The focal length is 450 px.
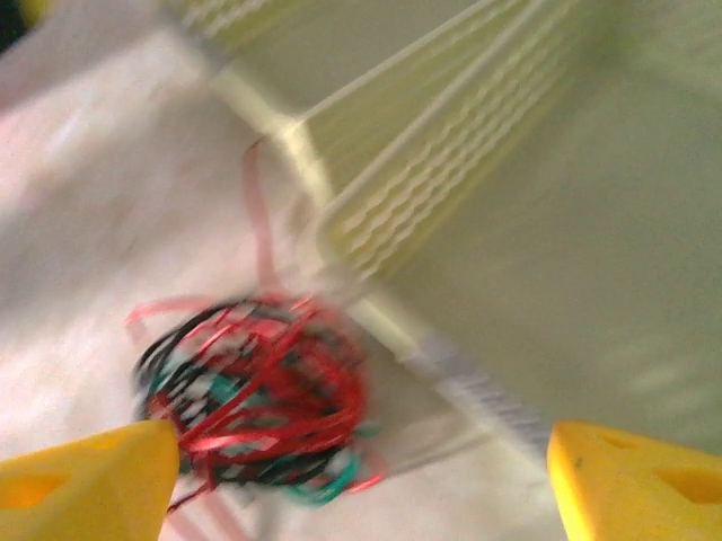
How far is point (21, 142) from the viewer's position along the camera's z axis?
355 mm

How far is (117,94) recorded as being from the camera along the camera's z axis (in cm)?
36.6

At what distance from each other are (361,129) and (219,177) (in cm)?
12.5

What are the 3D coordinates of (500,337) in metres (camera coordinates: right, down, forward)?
(0.074, 0.033, 0.234)

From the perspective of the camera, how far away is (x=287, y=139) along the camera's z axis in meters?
0.25

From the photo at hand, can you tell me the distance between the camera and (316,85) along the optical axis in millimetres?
335

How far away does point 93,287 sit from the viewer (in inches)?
11.17

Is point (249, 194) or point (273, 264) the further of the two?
point (249, 194)

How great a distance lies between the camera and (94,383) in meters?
0.25

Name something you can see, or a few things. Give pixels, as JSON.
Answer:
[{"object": "cables", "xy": [254, 393]}]

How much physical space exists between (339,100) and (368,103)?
0.02 meters

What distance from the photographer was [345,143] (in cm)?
23.8

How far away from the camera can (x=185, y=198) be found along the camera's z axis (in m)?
0.31

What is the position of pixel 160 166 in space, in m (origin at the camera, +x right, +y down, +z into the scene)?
(-0.147, -0.080, 0.323)

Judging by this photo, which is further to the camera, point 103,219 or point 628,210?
point 103,219

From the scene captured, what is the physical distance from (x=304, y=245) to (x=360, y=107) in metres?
0.09

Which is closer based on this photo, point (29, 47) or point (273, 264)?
point (273, 264)

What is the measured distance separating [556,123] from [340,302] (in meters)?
0.18
